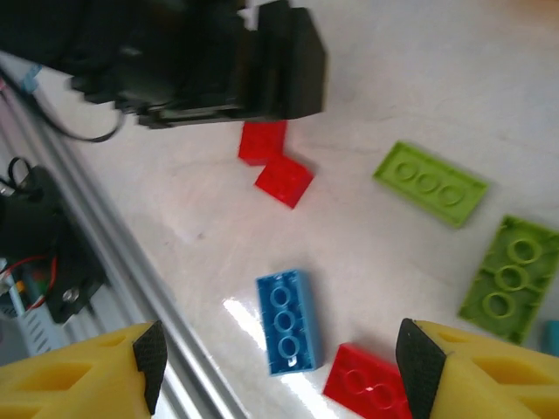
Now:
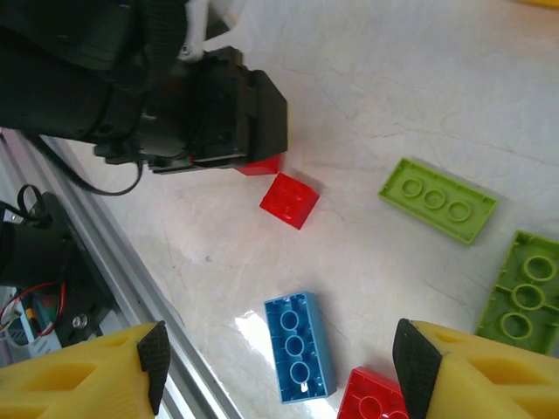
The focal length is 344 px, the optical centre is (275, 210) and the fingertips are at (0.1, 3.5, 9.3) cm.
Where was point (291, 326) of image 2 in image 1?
[281, 302]
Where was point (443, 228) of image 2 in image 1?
[433, 211]
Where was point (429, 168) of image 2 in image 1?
[423, 152]
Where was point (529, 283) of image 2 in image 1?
[514, 265]
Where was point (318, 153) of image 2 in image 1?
[314, 134]
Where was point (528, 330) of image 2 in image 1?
[510, 309]
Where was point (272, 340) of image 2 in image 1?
[263, 316]
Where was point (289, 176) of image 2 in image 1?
[285, 157]
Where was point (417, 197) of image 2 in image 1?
[410, 180]
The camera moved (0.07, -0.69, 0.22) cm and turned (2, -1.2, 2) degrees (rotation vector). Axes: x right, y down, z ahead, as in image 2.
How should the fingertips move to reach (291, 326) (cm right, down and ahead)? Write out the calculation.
In image 1: (281, 302)
Lens distortion: small
With the camera's turn undone = (281, 302) rotated by (-2, 1.2, -2) degrees = (292, 315)
Disparity in y = 315 - 326 = -11 px
Pixels from centre = 315 - 210 = 105 px
Depth = (focal length * move down - pixels from centre * move ahead) / disparity = (344 * (-0.69) - 105 * 0.22) / (-11) = (-237.36 - 23.1) / (-11) = -260.46 / (-11) = 23.7 cm
Right of the camera = (x - centre x) * depth / focal length = (291 - 275) * 23.7 / 344 = 1.1 cm
Down from the camera = (y - centre y) * depth / focal length = (326 - 210) * 23.7 / 344 = 8.0 cm
From the fingertips = (right, down, depth) - fingertips = (1.1, 8.0, 23.7) - (0.1, 3.5, 9.3) = (1.0, 4.5, 14.4) cm
Would the fingertips close on that exact spot? no
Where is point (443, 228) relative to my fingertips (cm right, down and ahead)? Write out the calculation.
In image 1: (433, 211)
Lens distortion: small
With the camera's turn undone = (433, 211) rotated by (-2, 1.2, -2) degrees = (442, 217)
Disparity in y = 217 - 228 = -11 px
Pixels from centre = 217 - 210 = 7 px
Depth = (focal length * move down - pixels from centre * move ahead) / disparity = (344 * (-0.69) - 7 * 0.22) / (-11) = (-237.36 - 1.54) / (-11) = -238.9 / (-11) = 21.7 cm
Right of the camera = (x - centre x) * depth / focal length = (443 - 275) * 21.7 / 344 = 10.6 cm
Down from the camera = (y - centre y) * depth / focal length = (228 - 210) * 21.7 / 344 = 1.1 cm
From the fingertips = (right, down, depth) - fingertips = (10.6, 1.1, 21.7) - (0.1, 3.5, 9.3) = (10.5, -2.4, 12.4) cm
Would the fingertips close on that exact spot? no
